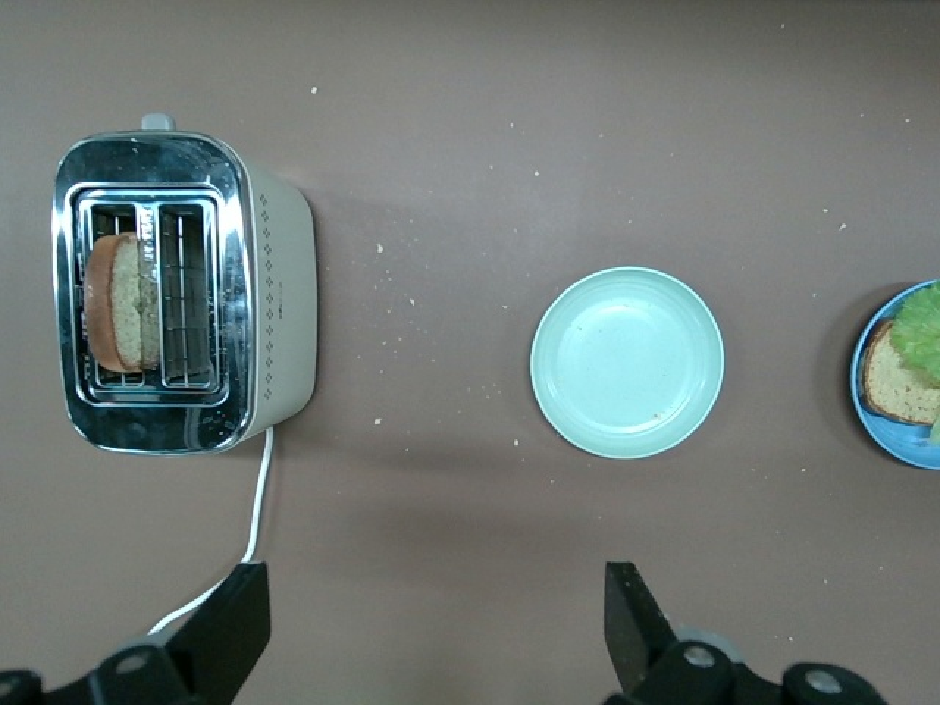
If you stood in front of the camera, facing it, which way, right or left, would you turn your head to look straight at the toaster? right
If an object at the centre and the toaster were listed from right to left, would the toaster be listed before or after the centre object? after
